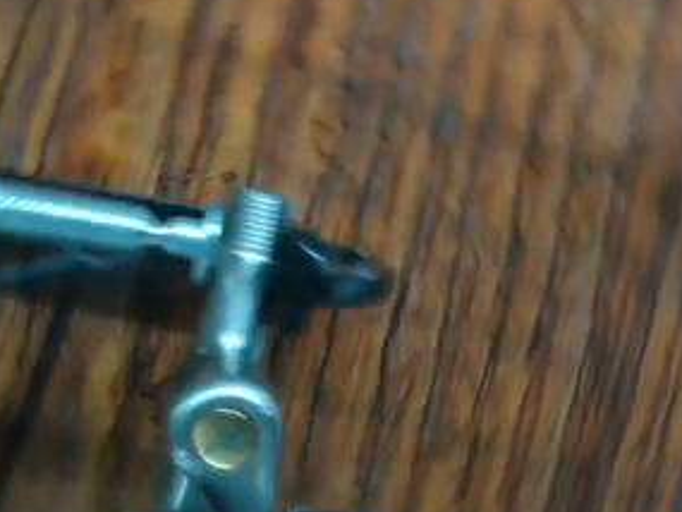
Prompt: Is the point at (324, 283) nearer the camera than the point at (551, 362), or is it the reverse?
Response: the point at (324, 283)

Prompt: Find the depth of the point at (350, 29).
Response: 42.7 centimetres

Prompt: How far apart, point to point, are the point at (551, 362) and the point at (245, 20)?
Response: 18.2 centimetres

